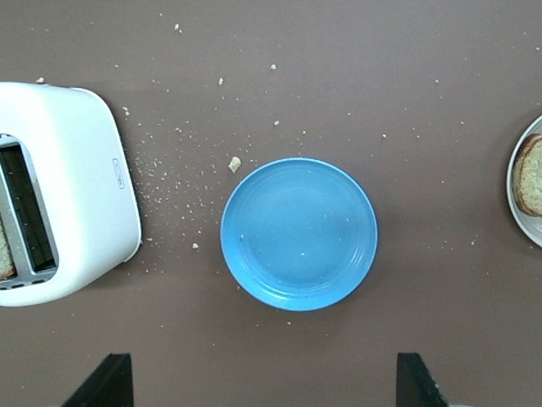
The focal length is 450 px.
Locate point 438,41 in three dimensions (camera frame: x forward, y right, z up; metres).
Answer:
(0.532, 0.205, 0.198)

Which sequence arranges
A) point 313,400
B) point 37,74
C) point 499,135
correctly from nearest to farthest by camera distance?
point 499,135 → point 37,74 → point 313,400

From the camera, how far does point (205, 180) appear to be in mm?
589

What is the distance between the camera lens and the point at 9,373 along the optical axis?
0.67m

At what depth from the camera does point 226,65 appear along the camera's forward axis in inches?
22.09

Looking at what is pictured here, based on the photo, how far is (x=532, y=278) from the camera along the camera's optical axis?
1.873ft

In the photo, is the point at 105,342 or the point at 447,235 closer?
the point at 447,235

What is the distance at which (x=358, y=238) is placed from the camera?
57.2 cm

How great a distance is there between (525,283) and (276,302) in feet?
1.08

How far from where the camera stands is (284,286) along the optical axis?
596 mm

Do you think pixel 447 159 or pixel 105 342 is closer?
pixel 447 159

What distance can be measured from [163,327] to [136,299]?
5.4 cm

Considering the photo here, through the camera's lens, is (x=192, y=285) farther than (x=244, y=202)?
Yes

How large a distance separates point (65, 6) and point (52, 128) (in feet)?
0.72

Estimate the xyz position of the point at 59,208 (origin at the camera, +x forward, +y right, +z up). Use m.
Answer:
(0.443, -0.204, -0.004)

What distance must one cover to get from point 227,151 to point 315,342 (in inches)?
11.19

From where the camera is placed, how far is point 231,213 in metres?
0.57

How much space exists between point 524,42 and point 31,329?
756mm

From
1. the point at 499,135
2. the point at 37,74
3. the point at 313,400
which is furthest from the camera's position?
the point at 313,400

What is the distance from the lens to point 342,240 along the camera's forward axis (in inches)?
22.77

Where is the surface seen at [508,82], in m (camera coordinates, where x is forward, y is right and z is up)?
(0.532, 0.294, 0.149)

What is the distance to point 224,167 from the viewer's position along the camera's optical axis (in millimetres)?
584

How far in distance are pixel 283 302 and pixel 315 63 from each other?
0.31 metres
